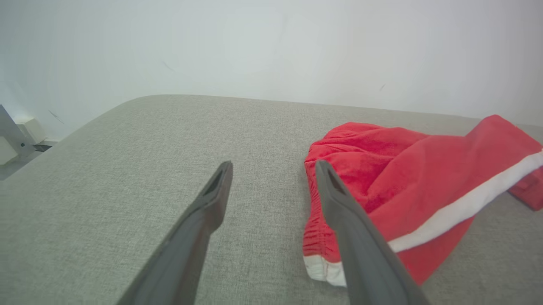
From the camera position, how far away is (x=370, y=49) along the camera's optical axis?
50.2 centimetres

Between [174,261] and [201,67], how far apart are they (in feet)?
1.954

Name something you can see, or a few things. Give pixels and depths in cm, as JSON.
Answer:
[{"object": "garment", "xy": [407, 203], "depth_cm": 13.8}]

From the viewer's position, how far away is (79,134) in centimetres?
29.6

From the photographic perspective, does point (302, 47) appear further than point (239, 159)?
Yes

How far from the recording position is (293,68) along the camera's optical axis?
0.540 metres

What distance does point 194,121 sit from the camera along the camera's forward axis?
1.042ft

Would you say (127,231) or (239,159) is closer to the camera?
(127,231)

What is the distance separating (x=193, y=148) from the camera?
257 mm

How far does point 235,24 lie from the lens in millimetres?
492

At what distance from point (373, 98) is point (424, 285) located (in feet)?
1.733

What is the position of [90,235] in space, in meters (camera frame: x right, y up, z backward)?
(-0.155, -0.062, -0.167)

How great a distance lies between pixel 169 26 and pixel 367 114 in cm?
51.9

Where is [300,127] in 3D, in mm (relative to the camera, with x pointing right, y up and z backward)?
(42, 52, -308)

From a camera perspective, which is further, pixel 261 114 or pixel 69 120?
pixel 69 120

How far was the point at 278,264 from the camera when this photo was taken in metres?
0.156

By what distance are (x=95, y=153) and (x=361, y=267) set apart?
0.319 meters

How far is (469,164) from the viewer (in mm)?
181
